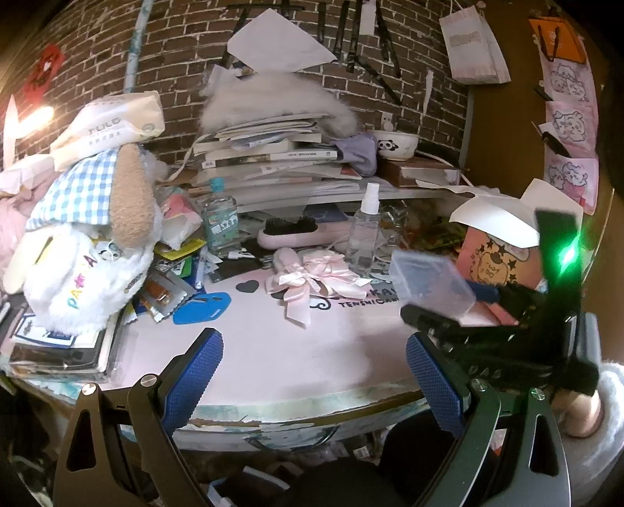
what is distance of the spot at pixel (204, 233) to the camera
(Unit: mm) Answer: 336
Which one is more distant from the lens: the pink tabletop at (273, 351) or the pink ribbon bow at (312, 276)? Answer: pink ribbon bow
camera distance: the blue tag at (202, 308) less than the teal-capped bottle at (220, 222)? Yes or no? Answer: yes
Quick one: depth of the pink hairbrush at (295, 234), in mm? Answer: 366
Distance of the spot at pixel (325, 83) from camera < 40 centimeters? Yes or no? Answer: no
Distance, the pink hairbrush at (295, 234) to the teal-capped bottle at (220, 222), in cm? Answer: 11.5
